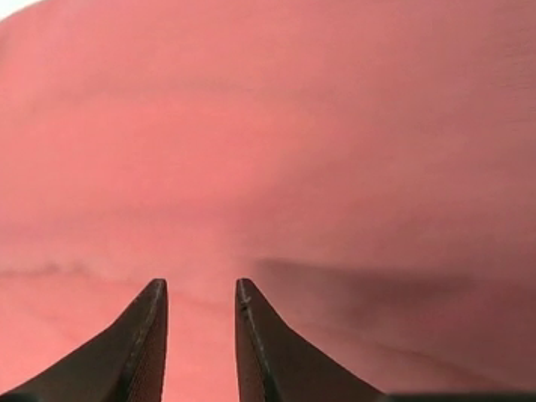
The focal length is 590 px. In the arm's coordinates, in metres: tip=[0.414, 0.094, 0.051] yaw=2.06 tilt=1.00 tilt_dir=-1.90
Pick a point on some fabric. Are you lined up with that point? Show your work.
Fabric: at (390, 125)
Going straight down, the gripper lands at: (288, 265)
Offset right in the picture ≈ 0.031 m
Offset up in the picture ≈ 0.041 m
Picture right, in the arm's axes = (cos(yaw), sin(yaw)) = (cos(2.06), sin(2.06)) = (-0.470, 0.883)
Picture up, in the arm's axes = (-sin(yaw), cos(yaw)) = (-0.883, -0.470)
Move = offset right × picture right + offset up × picture up = 0.031 × (-0.470, 0.883) + 0.041 × (-0.883, -0.470) = (-0.051, 0.008) m
Target = tip + move = (0.414, 0.094) + (-0.051, 0.008) = (0.363, 0.102) m
Length of the move = √((-0.051)² + 0.008²) = 0.052 m
Lined up (within 0.02 m)? 0.052 ≥ 0.02, so no
